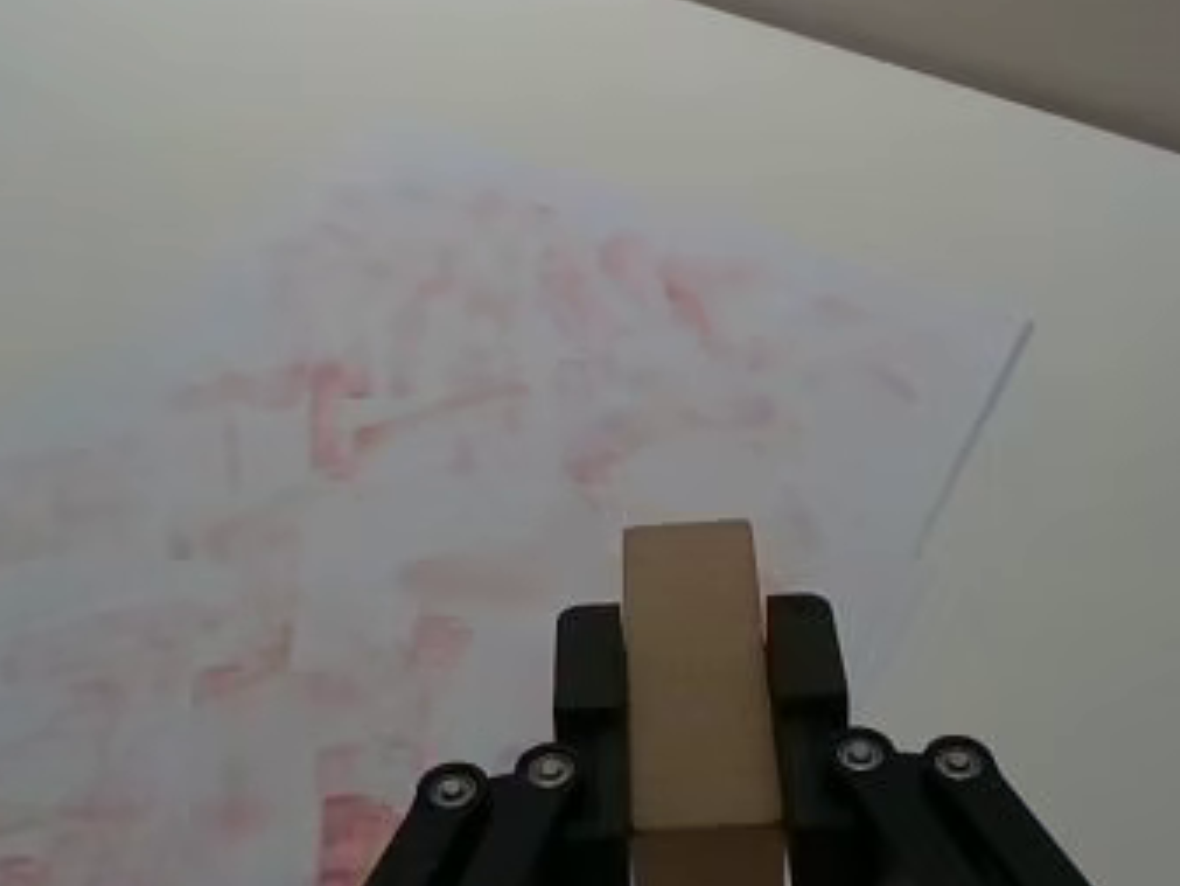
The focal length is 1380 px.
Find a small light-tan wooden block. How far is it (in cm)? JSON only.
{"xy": [698, 726], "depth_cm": 15.4}
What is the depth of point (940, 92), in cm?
46.0
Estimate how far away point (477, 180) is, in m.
0.41
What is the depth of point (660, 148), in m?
0.43
